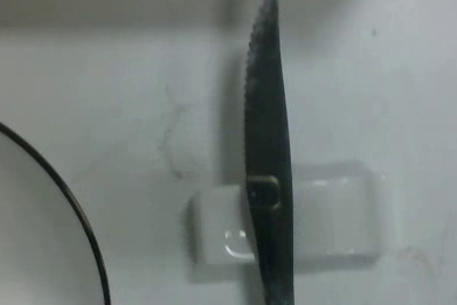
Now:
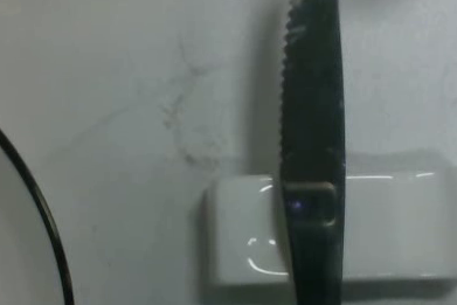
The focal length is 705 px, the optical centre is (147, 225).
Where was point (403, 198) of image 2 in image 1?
[335, 197]
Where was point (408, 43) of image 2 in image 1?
[336, 82]
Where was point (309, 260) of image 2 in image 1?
[269, 245]
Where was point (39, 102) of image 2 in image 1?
[62, 136]
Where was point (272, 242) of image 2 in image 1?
[243, 234]
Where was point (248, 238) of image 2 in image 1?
[225, 232]
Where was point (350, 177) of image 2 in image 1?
[295, 182]
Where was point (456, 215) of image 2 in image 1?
[373, 208]
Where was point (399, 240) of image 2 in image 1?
[333, 227]
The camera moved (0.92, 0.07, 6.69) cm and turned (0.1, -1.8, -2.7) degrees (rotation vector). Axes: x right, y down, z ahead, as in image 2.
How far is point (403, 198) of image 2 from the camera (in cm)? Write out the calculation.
In image 1: (335, 197)
Lens distortion: small
With the camera's turn undone = (335, 197) rotated by (-0.1, 1.8, 2.7) degrees = (360, 207)
Parallax in x = 360 - 403 = -43 px
Pixels from centre = 360 - 147 = 213 px
Depth = (focal length * move right - pixels from centre * move ahead) / parallax = (705 * 0.92 - 213 * 6.69) / (-43) = (648.6 - 1424.97) / (-43) = -776.37 / (-43) = 18.1 cm
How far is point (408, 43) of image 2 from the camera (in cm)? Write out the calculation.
In image 1: (336, 82)
Lens distortion: small
With the camera's turn undone = (336, 82) rotated by (-0.1, 1.8, 2.7) degrees = (366, 92)
Parallax in y = 92 - 43 = 49 px
Pixels from centre = 92 - 225 = -133 px
Depth = (focal length * move down - pixels from centre * move ahead) / parallax = (705 * 0.07 - (-133) * 6.69) / 49 = (49.35 - (-889.77)) / 49 = 939.12 / 49 = 19.2 cm
